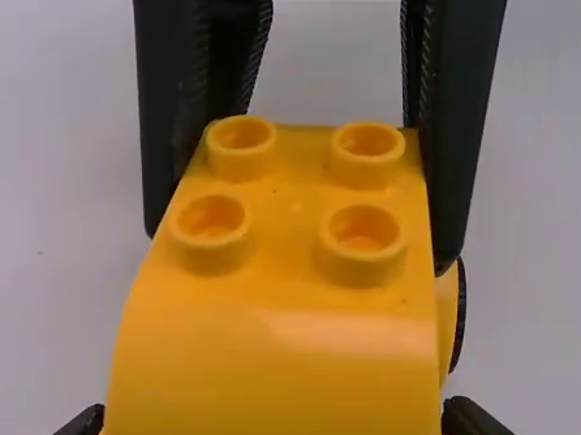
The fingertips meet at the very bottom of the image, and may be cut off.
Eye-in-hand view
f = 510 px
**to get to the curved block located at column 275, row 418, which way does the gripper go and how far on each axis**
Left by 0.1 cm, up by 3.2 cm, back by 2.9 cm

